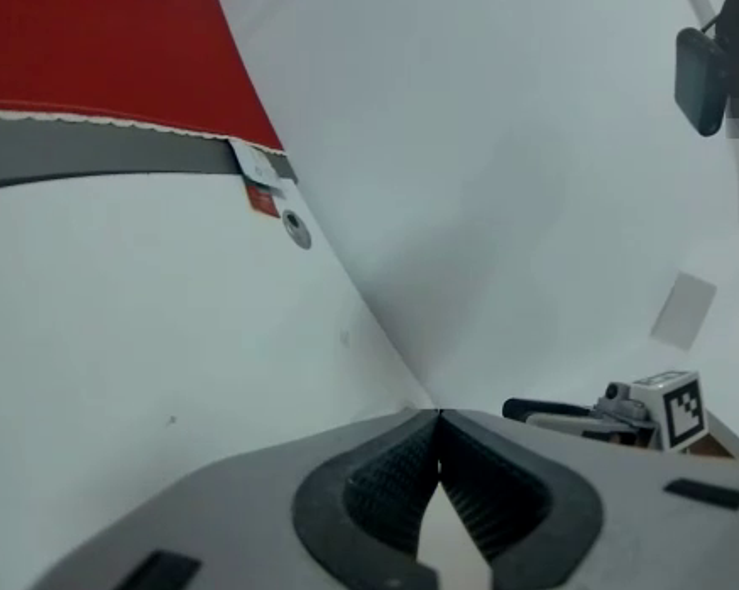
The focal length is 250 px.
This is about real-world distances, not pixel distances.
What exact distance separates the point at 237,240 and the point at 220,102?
0.784 feet

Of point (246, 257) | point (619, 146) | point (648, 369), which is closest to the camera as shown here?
point (246, 257)

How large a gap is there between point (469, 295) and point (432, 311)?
9.2 cm

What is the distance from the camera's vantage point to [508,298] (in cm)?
52.3

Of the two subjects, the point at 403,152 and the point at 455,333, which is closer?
the point at 403,152

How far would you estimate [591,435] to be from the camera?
0.495 feet

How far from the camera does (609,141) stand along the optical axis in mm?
351

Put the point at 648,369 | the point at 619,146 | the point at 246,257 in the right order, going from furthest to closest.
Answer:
the point at 648,369, the point at 619,146, the point at 246,257

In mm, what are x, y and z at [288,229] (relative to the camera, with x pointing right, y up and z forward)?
(-119, 94, 368)

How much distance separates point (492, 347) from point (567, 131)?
0.537m

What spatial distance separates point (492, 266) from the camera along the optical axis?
1.641ft

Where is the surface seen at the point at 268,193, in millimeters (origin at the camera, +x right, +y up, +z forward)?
(-146, 138, 345)

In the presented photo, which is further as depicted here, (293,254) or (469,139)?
(469,139)

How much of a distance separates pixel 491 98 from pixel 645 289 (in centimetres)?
68.0

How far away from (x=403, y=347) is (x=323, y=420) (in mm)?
364

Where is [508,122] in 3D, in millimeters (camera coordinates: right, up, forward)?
(255, 343, 386)

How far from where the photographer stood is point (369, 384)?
1.260 feet

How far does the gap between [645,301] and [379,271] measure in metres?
0.778

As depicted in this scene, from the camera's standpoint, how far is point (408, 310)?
22.05 inches

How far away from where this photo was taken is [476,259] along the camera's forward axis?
1.639 ft

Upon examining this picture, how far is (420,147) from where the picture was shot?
0.433 m

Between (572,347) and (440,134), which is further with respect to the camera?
(572,347)

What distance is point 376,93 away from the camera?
15.91 inches
